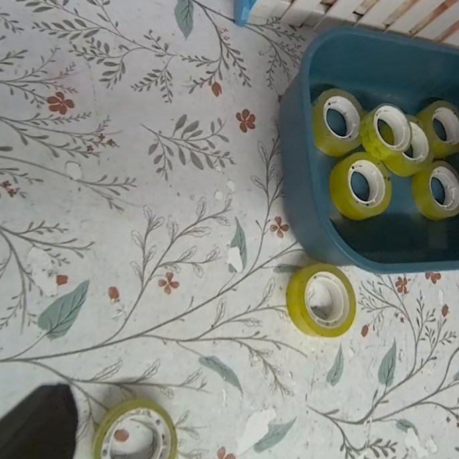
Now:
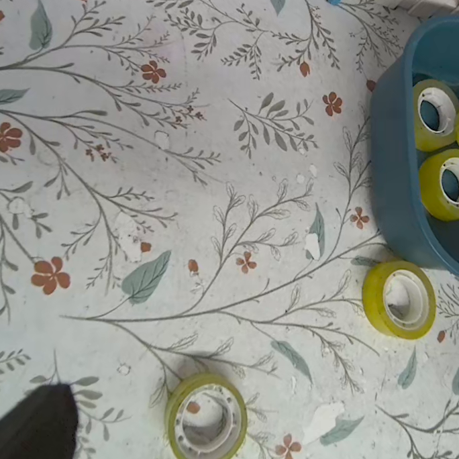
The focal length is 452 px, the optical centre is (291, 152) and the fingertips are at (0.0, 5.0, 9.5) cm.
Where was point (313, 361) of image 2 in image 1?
[242, 371]
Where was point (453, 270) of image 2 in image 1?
[365, 267]
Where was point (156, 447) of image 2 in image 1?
out of view
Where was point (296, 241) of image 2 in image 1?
[219, 257]
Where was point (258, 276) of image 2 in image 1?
[182, 295]
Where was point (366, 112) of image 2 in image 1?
[278, 125]
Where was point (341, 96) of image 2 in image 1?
[254, 113]
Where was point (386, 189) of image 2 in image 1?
[296, 197]
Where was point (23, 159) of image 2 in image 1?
out of view
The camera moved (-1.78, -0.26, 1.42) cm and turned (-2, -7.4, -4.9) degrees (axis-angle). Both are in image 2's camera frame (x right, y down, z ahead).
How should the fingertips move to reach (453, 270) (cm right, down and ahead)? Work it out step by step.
In image 1: (365, 267)
Lens distortion: small
Corrected for the turn = (365, 267) rotated by (2, 7.4, 4.9) degrees = (416, 262)
Parallax in x = 416 - 453 = -37 px
Pixels from centre = 416 - 291 = 125 px
Depth = (focal length * move right - pixels from centre * move ahead) / parallax = (452 * (-1.78) - 125 * 1.42) / (-37) = (-804.56 - 177.5) / (-37) = -982.06 / (-37) = 26.5 cm
Right of the camera ≈ 9.6 cm
Down from the camera ≈ 6.5 cm
From the fingertips = (right, down, depth) - fingertips = (9.6, 6.5, 26.5) - (0.0, 5.0, 9.5) = (9.6, 1.5, 17.0) cm
Between the fingers? no
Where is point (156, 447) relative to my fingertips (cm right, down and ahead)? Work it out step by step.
In image 1: out of view, so can't triangulate
Estimated depth ≈ 24.2 cm
Right of the camera ≈ -7.2 cm
Down from the camera ≈ 14.8 cm
From the fingertips = (right, down, depth) - fingertips = (-7.2, 14.8, 24.2) - (0.0, 5.0, 9.5) = (-7.2, 9.8, 14.7) cm
Between the fingers? no
